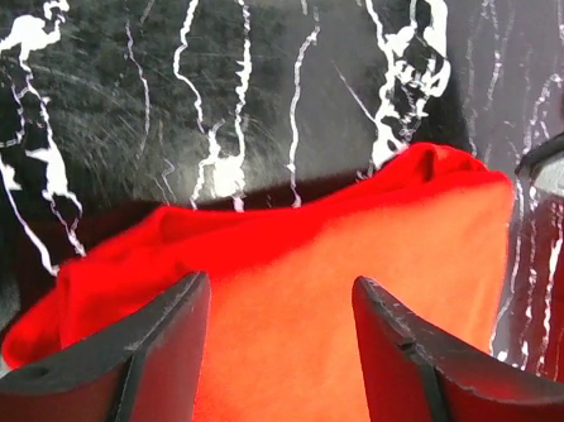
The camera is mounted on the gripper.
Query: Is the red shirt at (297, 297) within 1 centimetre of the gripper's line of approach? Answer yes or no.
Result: no
